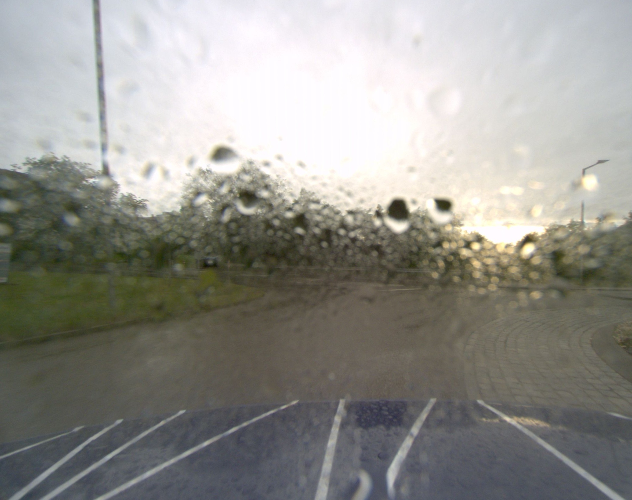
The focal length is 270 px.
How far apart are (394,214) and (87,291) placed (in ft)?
79.0

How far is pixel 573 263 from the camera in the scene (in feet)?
70.7

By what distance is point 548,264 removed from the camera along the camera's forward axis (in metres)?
25.2

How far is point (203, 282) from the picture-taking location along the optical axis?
2190cm

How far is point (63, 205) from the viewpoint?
3803 centimetres

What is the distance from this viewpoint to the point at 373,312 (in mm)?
8835

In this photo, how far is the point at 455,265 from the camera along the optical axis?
22.5 m

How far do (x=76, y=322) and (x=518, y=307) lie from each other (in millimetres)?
13345

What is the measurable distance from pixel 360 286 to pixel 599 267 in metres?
22.6

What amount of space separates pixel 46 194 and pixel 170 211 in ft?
159

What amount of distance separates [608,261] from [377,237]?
67.1 feet

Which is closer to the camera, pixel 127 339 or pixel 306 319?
pixel 127 339

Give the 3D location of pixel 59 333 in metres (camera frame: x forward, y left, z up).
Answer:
(6.04, 5.25, -1.74)

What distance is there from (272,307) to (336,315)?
297 cm

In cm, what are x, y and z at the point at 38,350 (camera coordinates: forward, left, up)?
(560, 523, -192)

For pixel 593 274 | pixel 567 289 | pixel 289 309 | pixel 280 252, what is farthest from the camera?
pixel 280 252

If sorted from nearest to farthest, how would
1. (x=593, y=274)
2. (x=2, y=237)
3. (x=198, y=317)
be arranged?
(x=198, y=317)
(x=593, y=274)
(x=2, y=237)

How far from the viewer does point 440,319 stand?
754 centimetres

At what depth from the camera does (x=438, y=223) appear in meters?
25.7

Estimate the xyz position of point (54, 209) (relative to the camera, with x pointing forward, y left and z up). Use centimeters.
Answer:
(4076, 3512, 538)

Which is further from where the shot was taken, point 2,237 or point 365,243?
point 2,237

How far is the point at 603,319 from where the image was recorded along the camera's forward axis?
7.24 m

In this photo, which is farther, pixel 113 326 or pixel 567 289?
pixel 567 289
